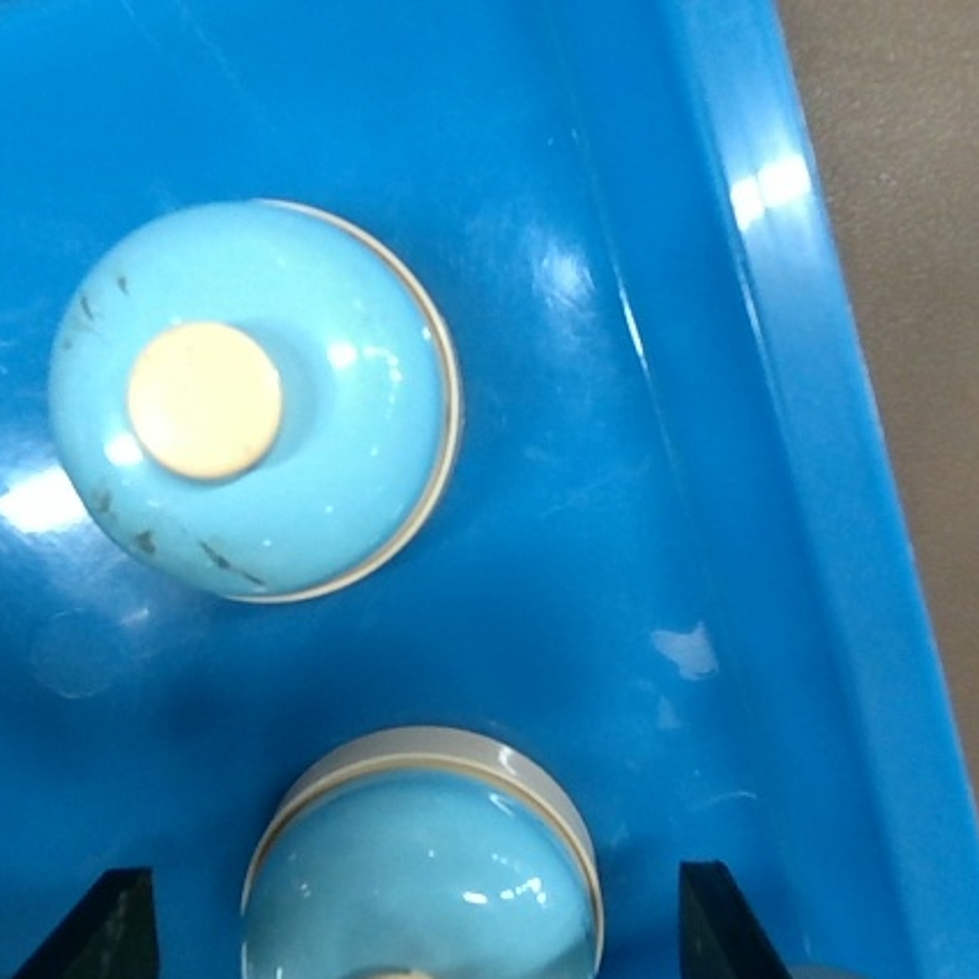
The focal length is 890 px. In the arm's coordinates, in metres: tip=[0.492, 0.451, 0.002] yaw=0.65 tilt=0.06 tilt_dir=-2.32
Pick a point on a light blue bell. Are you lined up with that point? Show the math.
Light blue bell: pixel (422, 899)
Spot straight below the gripper: (416, 881)
Gap right in the picture ~ 0.005 m
Gap up in the picture ~ 0.014 m, ignoring height (the point only appears below the landing spot because of the viewpoint)
Picture right, in the arm's axes = (cos(yaw), sin(yaw)) = (cos(0.65), sin(0.65)) = (0.796, 0.605)
Picture up, in the arm's axes = (-sin(yaw), cos(yaw)) = (-0.605, 0.796)
Move = gap right * picture right + gap up * picture up = 0.005 * (0.796, 0.605) + 0.014 * (-0.605, 0.796) = (-0.004, 0.014) m
Goal = tip + move = (0.492, 0.451) + (-0.004, 0.014) = (0.488, 0.465) m
Length of the move = sqrt((-0.004)**2 + 0.014**2) = 0.015 m
Lined up (within 0.02 m)? 0.015 < 0.02, so yes
